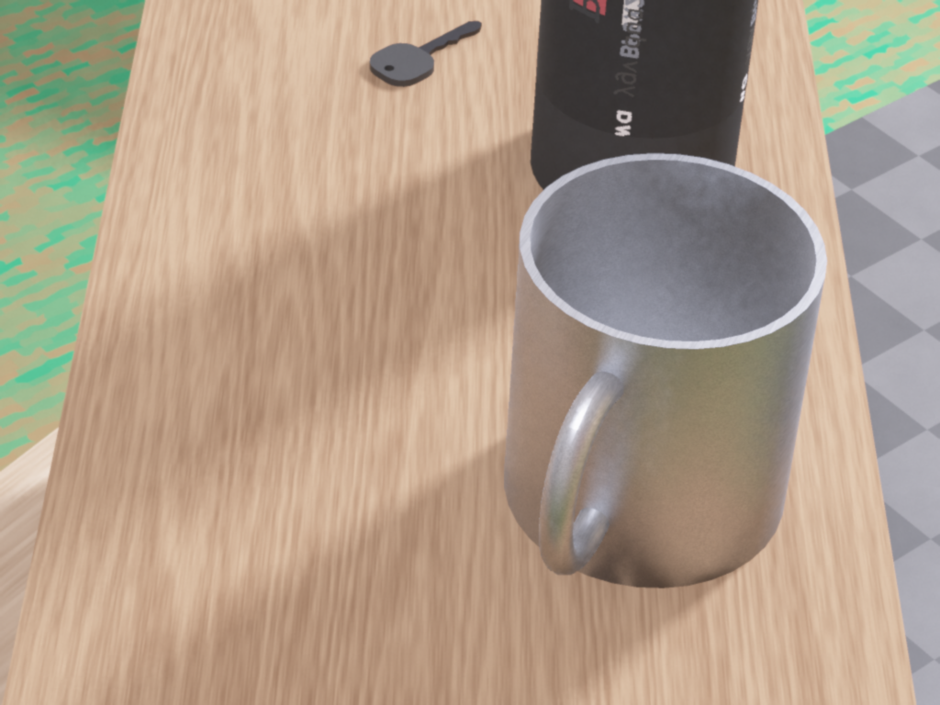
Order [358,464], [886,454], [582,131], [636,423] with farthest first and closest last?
1. [886,454]
2. [582,131]
3. [358,464]
4. [636,423]

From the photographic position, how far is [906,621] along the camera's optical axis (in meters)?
1.103

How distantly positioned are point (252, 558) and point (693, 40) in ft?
0.767

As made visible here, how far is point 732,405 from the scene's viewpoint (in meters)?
0.691

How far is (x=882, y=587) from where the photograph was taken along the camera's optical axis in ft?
2.431

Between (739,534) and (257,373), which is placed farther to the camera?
(257,373)

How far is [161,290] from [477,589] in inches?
6.86

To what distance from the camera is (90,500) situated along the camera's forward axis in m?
0.756

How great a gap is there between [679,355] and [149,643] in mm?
180

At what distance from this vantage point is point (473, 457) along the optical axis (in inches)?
30.59

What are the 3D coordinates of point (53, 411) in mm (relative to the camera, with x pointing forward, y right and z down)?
(2412, -416, 59)

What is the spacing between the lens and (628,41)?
0.816m

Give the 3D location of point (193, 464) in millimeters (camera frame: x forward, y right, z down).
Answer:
(770, -88, 36)

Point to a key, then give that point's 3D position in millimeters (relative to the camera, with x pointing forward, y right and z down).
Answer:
(416, 59), at (936, -21, -114)

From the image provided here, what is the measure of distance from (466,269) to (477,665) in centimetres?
18.2

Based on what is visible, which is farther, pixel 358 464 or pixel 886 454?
pixel 886 454

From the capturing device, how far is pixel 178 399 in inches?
31.18

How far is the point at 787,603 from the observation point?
2.411 ft
